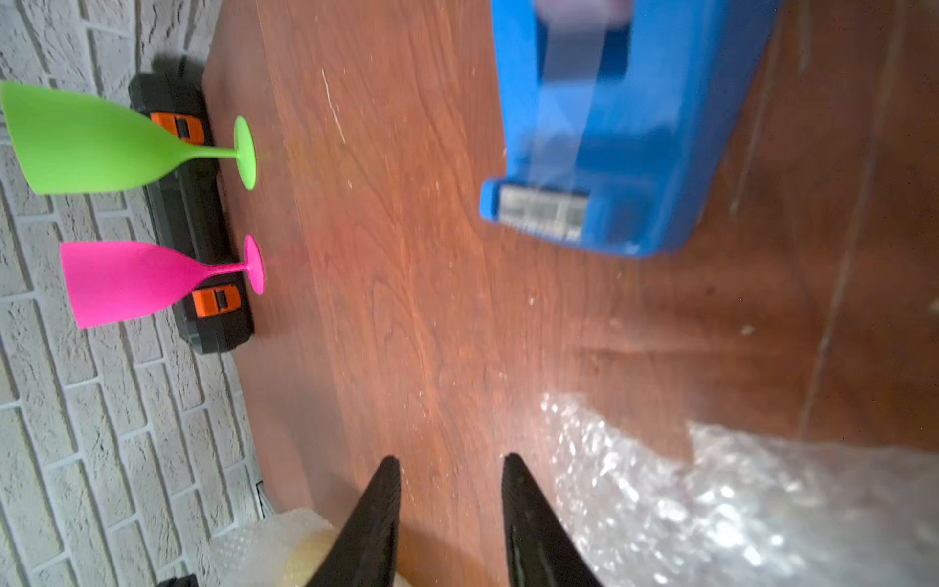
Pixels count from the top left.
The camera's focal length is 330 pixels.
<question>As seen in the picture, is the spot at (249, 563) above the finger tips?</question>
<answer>no</answer>
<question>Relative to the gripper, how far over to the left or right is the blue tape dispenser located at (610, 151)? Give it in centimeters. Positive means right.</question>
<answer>+3.2</answer>
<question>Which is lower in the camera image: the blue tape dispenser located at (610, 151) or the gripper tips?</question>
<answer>the gripper tips</answer>
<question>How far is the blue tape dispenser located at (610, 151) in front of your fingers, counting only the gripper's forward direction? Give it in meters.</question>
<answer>0.024</answer>
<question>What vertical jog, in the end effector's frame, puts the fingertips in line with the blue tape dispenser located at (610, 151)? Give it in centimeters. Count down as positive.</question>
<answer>-8.0</answer>
